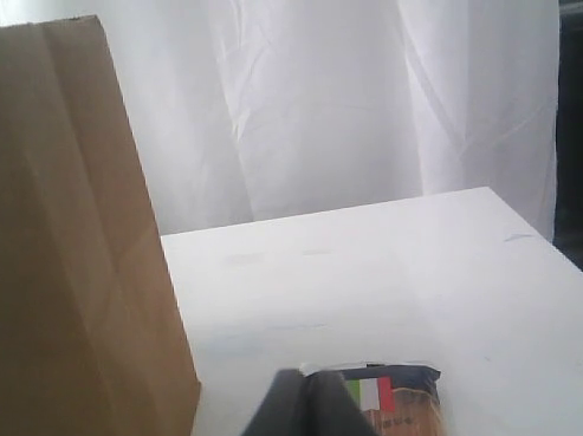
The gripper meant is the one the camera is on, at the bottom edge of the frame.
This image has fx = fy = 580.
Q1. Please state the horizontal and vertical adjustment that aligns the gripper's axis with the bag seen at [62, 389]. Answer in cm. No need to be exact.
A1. The sideways and vertical offset from the gripper's axis to the bag seen at [62, 389] is 11 centimetres to the left and 7 centimetres down.

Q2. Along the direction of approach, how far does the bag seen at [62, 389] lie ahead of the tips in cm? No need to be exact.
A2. The bag seen at [62, 389]: 13 centimetres.

